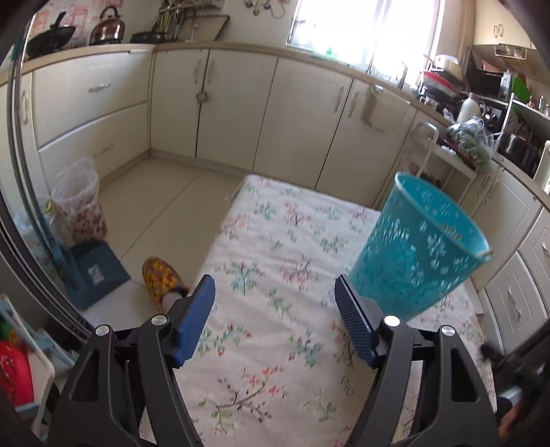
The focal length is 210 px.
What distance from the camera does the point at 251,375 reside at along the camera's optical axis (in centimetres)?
15.3

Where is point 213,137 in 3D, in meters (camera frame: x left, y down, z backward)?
(0.337, -0.484, -1.090)

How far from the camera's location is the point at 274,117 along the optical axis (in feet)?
3.193

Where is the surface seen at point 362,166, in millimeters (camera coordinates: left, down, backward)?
(-478, -306, -1033)

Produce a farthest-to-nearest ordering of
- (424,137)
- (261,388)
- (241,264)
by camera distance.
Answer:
1. (424,137)
2. (241,264)
3. (261,388)

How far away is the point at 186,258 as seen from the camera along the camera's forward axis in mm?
746

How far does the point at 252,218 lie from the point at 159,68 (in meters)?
1.200

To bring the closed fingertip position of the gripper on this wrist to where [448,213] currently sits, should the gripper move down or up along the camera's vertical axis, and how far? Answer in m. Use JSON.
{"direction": "up", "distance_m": 0.047}

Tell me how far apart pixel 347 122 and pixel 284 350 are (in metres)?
1.024

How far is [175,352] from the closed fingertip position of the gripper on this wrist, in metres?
0.080

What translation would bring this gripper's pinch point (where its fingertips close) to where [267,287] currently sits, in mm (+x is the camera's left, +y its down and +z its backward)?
(6, 39, -104)

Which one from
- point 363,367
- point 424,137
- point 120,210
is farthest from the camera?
point 120,210

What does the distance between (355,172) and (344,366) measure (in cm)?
105.5

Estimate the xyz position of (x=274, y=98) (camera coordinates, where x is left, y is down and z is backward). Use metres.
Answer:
(-0.005, -0.612, -0.910)

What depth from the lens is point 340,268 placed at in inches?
11.22

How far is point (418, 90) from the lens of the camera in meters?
1.045

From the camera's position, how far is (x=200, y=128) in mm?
1065

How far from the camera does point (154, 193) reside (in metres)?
0.974

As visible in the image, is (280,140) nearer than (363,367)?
No

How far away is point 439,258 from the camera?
12.4 centimetres

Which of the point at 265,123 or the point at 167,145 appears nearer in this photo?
the point at 265,123

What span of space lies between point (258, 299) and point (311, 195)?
0.255 m

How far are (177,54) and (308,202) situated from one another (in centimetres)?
112.8

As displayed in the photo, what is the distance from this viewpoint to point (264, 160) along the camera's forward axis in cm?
113.5

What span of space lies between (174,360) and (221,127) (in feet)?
3.842

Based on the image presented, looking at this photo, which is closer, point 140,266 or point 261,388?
point 261,388

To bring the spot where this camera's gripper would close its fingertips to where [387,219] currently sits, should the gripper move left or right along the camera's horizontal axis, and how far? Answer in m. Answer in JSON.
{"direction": "right", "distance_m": 0.103}
